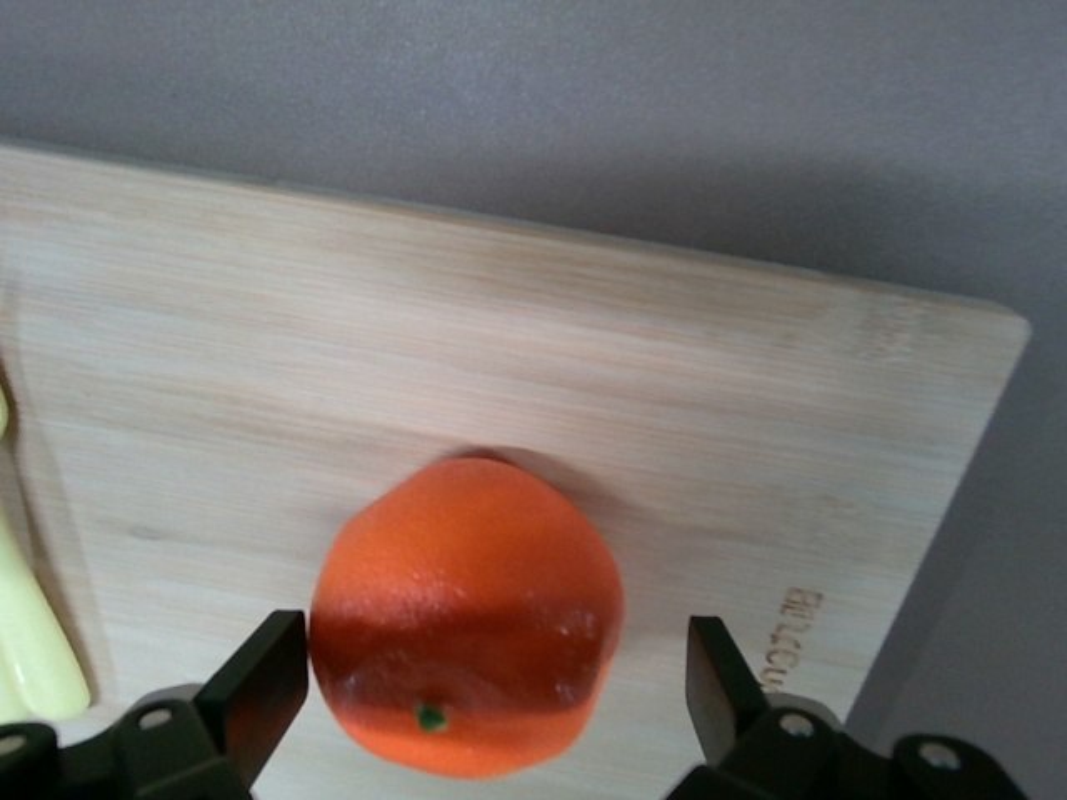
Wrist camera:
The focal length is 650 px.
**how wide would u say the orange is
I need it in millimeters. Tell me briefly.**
About 68 millimeters, judging by the image.

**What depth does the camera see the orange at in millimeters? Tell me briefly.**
130 millimeters, roughly.

